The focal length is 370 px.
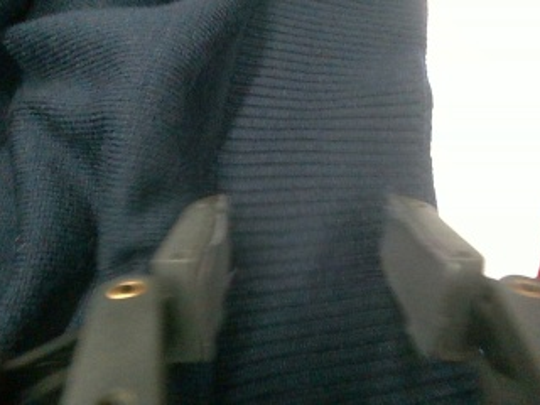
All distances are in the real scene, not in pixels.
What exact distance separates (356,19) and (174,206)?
104 millimetres

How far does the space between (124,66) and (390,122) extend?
0.263 feet

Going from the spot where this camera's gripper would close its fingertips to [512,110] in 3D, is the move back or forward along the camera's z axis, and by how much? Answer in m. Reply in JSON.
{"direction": "forward", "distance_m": 0.034}

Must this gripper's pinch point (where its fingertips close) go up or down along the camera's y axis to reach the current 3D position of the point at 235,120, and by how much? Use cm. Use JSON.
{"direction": "up", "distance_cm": 3.1}

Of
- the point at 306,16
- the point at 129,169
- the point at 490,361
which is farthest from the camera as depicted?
the point at 306,16

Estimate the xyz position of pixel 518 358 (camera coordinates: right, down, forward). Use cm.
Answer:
(3.8, 2.4, 5.6)

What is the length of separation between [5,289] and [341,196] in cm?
8.7

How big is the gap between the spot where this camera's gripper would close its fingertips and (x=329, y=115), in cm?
3.5

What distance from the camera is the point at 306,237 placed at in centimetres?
9.7

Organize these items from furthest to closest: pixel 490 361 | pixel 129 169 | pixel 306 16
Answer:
pixel 306 16, pixel 129 169, pixel 490 361

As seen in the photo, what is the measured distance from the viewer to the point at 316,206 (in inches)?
3.91

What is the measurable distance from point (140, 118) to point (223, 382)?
68mm

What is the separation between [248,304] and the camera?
0.302 feet

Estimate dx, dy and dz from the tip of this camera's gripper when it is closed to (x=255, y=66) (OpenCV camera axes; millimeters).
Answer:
(-15, -50, 3)

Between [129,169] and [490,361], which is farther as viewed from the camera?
[129,169]

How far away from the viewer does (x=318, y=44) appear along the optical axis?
12.7 centimetres

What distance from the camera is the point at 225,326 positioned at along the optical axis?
91 mm

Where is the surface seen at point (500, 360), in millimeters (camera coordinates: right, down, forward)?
(38, 26, 61)

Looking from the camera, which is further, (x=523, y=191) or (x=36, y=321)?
(x=523, y=191)

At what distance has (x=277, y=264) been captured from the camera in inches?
3.71

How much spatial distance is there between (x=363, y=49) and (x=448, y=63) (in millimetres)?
42

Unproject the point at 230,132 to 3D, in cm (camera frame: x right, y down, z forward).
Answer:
(-1.2, -2.0, 10.6)

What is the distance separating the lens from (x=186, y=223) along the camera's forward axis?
8.4 cm

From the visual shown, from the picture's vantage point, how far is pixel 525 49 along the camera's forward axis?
153mm

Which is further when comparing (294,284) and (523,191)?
(523,191)

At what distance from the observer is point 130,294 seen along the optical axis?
0.07m
